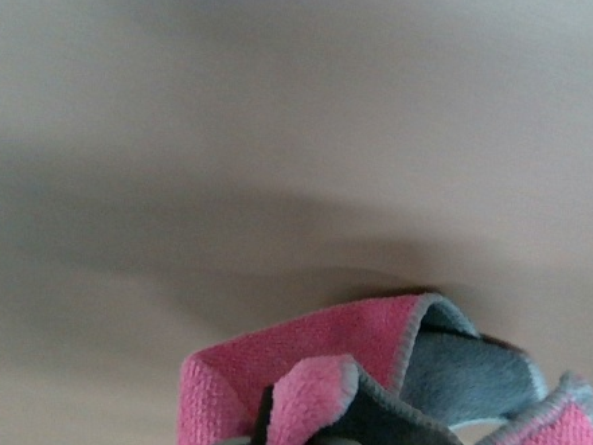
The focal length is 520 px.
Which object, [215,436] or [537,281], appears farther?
[537,281]

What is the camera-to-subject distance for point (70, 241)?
0.23 m

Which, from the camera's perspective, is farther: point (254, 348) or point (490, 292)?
point (490, 292)

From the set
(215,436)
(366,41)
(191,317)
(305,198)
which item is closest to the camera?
(215,436)

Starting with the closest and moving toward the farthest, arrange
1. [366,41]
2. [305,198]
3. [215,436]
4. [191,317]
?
[215,436], [366,41], [305,198], [191,317]

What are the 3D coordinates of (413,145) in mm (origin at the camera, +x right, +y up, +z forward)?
(45, 30, 198)

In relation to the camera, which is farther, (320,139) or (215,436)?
(320,139)

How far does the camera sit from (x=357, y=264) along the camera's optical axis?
0.23 metres

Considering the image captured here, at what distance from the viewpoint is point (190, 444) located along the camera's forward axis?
0.497ft

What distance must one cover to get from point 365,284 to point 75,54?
147mm

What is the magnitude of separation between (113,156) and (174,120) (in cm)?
3.1

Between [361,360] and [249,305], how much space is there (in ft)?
0.24

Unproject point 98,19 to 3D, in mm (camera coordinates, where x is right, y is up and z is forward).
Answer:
(-71, 73, 191)

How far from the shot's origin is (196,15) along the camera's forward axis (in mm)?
187

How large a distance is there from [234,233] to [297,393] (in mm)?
106

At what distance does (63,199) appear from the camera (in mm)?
226

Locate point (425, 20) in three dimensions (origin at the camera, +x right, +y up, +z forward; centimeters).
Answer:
(4.5, 7.0, 17.8)

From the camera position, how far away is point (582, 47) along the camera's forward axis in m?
0.18

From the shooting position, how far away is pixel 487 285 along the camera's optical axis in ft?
0.73

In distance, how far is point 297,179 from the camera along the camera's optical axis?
0.21 m

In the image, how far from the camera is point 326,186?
21.0cm

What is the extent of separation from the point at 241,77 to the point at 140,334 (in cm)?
13.5

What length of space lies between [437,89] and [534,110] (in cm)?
3.7
